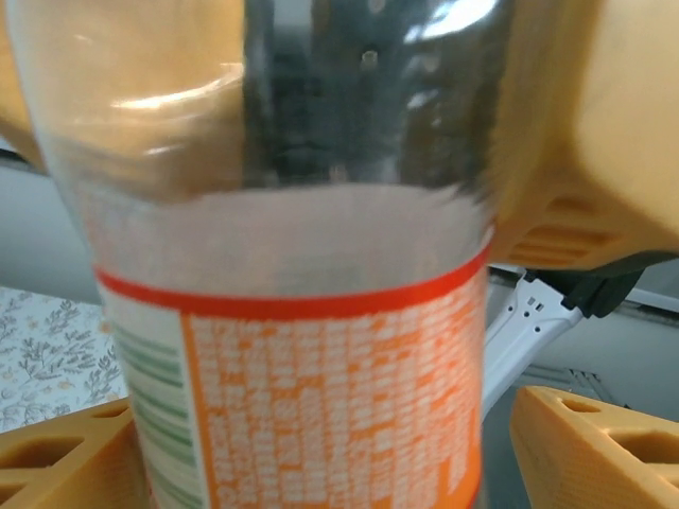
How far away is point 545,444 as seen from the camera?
3.13 inches

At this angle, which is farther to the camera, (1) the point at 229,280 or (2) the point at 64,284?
(2) the point at 64,284

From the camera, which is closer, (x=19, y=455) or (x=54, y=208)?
(x=19, y=455)

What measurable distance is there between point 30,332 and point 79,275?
211 millimetres

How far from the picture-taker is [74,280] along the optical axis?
0.784 m

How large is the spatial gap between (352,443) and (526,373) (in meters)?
0.919

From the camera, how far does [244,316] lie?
44 millimetres

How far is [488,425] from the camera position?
0.689 metres

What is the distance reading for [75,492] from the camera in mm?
61

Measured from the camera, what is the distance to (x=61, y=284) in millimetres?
784

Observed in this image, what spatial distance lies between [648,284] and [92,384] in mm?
1038

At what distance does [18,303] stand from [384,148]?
2.519 ft

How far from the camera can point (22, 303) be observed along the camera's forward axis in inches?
24.86

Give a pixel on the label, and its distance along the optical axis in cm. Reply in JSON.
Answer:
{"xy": [319, 414], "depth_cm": 4.8}

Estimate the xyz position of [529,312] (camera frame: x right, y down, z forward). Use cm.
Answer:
(19.9, 5.9, 42.3)

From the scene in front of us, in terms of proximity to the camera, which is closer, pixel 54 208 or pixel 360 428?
pixel 360 428

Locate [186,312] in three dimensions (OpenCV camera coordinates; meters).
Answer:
(-0.016, 0.006, 0.045)

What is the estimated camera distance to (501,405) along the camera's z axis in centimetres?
72.7
